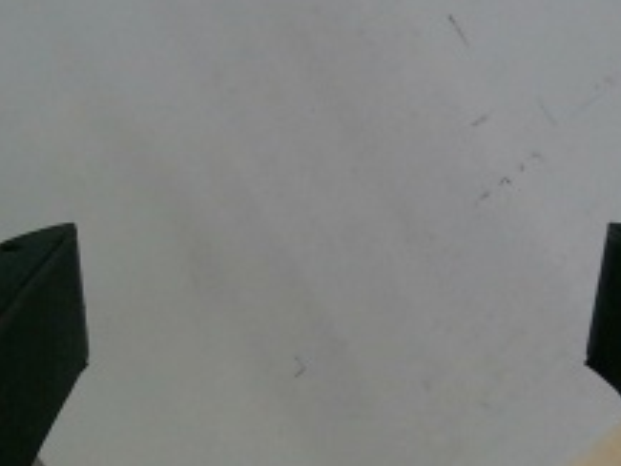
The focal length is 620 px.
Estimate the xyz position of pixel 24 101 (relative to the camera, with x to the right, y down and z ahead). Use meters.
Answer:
(-0.107, -0.049, 0.224)

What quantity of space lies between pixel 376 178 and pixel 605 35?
120 mm

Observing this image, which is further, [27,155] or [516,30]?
[516,30]

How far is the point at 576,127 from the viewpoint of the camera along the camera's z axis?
266mm

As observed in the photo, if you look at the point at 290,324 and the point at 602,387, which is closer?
the point at 290,324

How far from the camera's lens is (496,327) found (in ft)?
0.844

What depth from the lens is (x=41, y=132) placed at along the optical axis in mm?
225

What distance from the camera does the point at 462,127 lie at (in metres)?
0.257

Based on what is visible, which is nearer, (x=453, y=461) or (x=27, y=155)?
(x=27, y=155)

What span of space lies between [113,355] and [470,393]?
14.2cm

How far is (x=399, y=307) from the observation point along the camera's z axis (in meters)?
0.250

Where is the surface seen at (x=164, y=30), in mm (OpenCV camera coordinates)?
(-56, -78, 235)

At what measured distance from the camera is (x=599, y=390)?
26.5cm

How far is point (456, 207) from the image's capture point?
0.838ft

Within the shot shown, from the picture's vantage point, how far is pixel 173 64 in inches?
9.25

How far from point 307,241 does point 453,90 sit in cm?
8.7

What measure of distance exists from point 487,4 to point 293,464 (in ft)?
0.664

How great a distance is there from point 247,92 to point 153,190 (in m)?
0.052

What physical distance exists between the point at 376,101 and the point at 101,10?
11.2cm

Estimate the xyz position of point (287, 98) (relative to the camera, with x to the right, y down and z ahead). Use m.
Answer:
(-0.009, -0.053, 0.243)

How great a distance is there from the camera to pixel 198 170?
0.774ft
